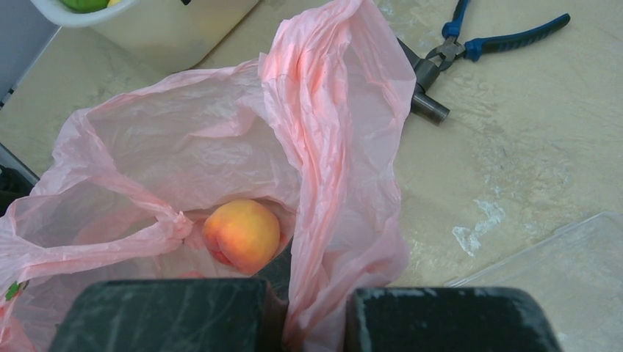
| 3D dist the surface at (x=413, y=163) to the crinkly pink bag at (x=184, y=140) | 241 millimetres |
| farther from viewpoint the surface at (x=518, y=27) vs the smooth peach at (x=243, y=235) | the surface at (x=518, y=27) |
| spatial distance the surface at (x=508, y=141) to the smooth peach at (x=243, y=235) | 293 millimetres |
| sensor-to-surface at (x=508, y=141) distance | 338 millimetres |
